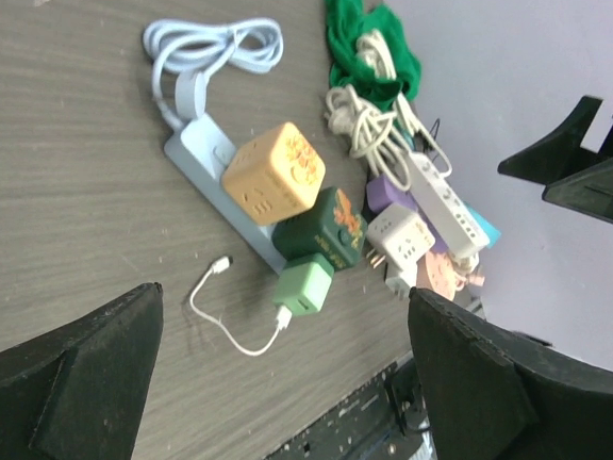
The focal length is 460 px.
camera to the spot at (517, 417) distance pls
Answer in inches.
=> 3.0 in
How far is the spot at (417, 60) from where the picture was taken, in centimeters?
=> 88.0 cm
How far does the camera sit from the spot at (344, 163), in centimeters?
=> 59.7 cm
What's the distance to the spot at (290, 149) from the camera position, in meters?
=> 0.356 m
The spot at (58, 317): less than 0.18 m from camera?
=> No
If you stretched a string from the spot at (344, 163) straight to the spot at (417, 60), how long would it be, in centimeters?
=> 40.3 cm
